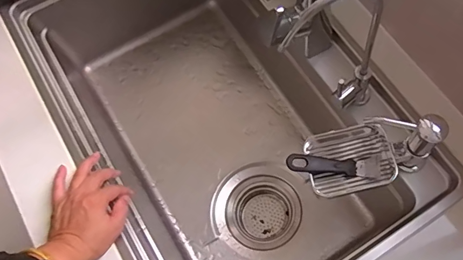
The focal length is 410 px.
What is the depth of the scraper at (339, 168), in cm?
55.5
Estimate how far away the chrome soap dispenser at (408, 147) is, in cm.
56.2
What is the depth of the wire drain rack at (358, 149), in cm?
56.9
